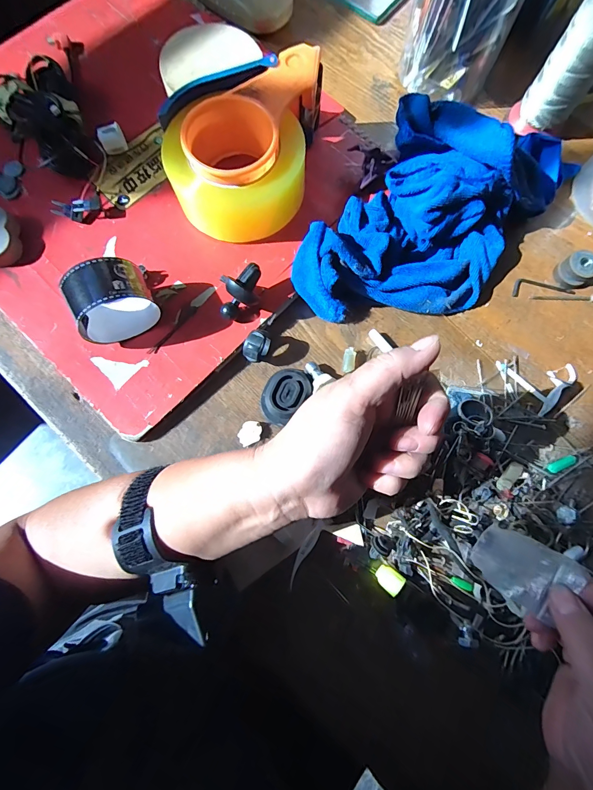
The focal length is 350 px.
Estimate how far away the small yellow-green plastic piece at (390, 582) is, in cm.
26.8
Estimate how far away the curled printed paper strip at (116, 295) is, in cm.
28.1
